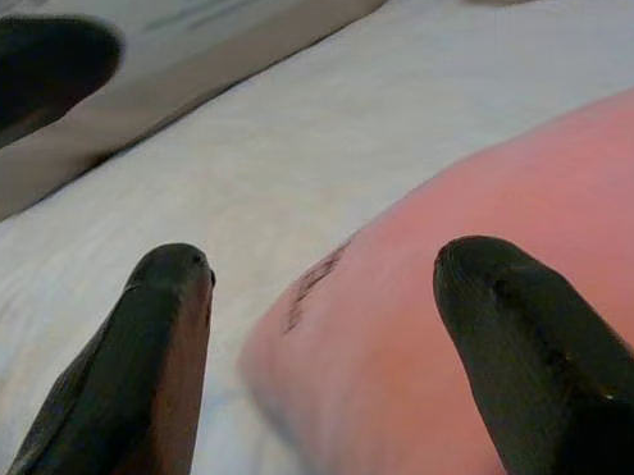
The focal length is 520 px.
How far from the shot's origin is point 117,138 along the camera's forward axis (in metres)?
0.754

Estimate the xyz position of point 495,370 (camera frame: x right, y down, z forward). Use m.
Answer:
(0.028, 0.021, 0.085)

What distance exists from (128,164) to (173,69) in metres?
0.182

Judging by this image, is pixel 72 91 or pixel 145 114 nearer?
pixel 72 91

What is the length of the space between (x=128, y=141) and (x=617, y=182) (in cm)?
70.3

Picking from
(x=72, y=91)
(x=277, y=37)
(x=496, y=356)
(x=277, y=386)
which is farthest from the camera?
(x=277, y=37)

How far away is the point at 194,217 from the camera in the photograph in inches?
21.20

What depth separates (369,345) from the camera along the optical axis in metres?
0.196

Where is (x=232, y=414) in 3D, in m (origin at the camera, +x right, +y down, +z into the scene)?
(-0.052, 0.107, 0.315)

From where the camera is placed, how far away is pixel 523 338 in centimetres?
7.5

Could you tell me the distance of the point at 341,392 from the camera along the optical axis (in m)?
0.197

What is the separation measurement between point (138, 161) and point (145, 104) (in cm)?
10.7

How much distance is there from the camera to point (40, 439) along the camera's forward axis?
58mm

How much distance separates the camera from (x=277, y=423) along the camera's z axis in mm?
304

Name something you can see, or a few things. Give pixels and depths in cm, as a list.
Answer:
- pillow [495, 213]: 20.5 cm

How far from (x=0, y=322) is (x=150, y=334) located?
47.6 centimetres

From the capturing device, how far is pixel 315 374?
0.699ft

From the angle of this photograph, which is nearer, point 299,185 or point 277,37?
point 299,185
